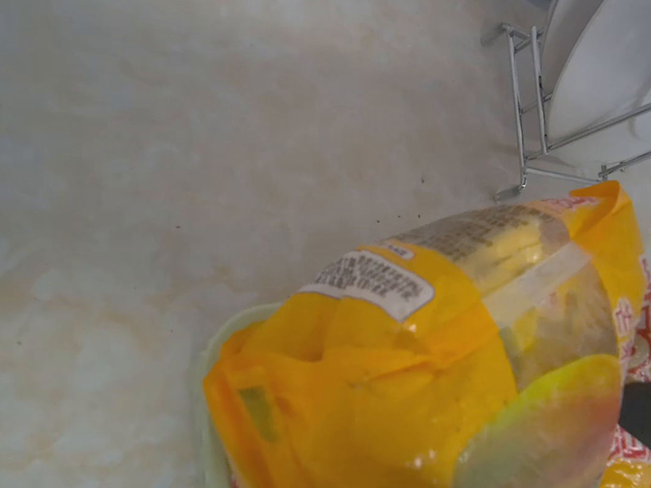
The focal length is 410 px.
- the spot at pixel (x=441, y=44) camera distance (millimeters): 316
- est. distance the spot at pixel (x=210, y=285) to the spot at pixel (x=95, y=324) (millimeters): 50
- the spot at pixel (x=210, y=285) camera distance (millimeters): 207
- the spot at pixel (x=245, y=158) camera depth (millimeters): 228
- the spot at pixel (x=372, y=211) z-depth (millimeters): 260
- depth to the spot at pixel (x=95, y=324) (millimeters): 182
- farther from camera (the spot at pixel (x=459, y=112) vs the spot at pixel (x=186, y=178)): spot at pixel (x=459, y=112)
